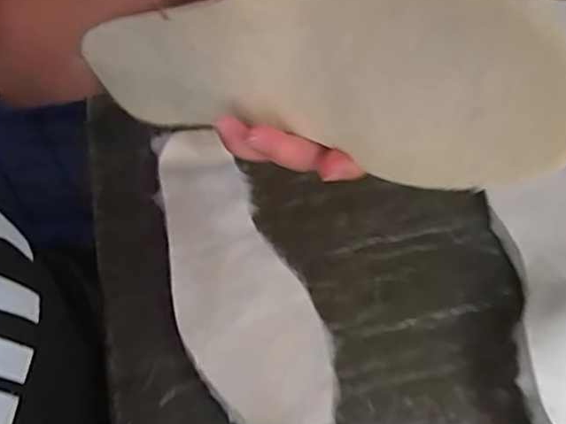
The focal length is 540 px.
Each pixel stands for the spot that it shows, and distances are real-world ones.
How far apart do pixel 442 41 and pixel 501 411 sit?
0.916 ft

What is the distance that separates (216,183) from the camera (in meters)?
0.47

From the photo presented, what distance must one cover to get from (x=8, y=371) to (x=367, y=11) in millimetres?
218

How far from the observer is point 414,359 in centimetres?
38.9

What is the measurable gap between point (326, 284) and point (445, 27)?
0.885 feet

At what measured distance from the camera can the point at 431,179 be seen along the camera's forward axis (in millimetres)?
227

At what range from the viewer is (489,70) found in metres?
0.19

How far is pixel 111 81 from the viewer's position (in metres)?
0.34

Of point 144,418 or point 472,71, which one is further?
point 144,418

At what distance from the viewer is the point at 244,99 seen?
0.915 feet

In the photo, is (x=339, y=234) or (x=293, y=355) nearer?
(x=293, y=355)

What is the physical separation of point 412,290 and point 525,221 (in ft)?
0.41

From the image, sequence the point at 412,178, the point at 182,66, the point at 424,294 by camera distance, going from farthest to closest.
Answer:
1. the point at 424,294
2. the point at 182,66
3. the point at 412,178

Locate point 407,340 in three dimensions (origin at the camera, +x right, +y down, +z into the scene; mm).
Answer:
(95, 97, 399)

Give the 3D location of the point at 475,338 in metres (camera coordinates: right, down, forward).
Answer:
(0.146, 0.096, 0.398)

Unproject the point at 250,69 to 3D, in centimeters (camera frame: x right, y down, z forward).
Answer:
(-1.5, -6.8, 25.9)

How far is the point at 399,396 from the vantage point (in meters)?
0.37

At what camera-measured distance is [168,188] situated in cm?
46.6

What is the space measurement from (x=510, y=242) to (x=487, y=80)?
29.3 cm

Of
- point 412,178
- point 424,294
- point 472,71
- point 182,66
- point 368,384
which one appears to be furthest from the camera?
point 424,294

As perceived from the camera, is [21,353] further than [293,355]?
No

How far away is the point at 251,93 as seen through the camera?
27.3 cm

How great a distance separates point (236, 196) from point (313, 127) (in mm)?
207
